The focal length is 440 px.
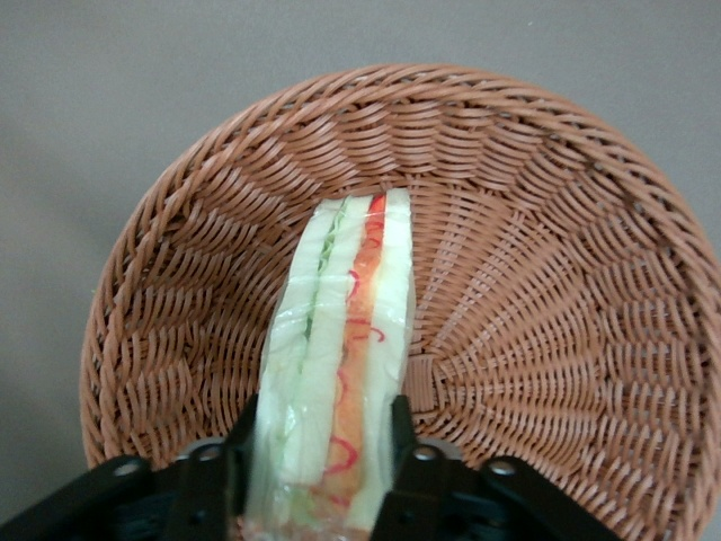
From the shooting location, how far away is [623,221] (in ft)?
0.649

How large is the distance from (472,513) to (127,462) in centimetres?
8.7

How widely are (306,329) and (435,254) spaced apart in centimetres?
9.0

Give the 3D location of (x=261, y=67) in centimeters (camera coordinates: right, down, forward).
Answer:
(-5.3, -10.8, 22.5)

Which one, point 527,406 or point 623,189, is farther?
point 527,406

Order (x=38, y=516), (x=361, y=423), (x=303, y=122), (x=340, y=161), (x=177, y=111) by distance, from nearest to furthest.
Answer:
(x=38, y=516)
(x=361, y=423)
(x=303, y=122)
(x=340, y=161)
(x=177, y=111)

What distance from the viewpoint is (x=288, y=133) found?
7.14 inches

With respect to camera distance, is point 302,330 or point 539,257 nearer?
point 302,330

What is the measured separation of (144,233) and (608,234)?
0.208 m

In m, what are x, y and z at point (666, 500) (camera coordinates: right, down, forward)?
(0.142, 0.105, 0.204)

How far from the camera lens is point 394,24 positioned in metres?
0.223

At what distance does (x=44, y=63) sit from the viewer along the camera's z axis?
22.3 cm

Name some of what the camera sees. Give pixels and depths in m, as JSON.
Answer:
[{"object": "basket", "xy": [541, 283], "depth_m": 0.227}, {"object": "sandwich", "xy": [340, 351], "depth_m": 0.155}]

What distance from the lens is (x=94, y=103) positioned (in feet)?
0.741

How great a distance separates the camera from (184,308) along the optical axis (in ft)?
0.695

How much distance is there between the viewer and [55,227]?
0.762 ft

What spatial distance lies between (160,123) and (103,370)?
12.7 centimetres

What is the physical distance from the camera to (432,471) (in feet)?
0.354
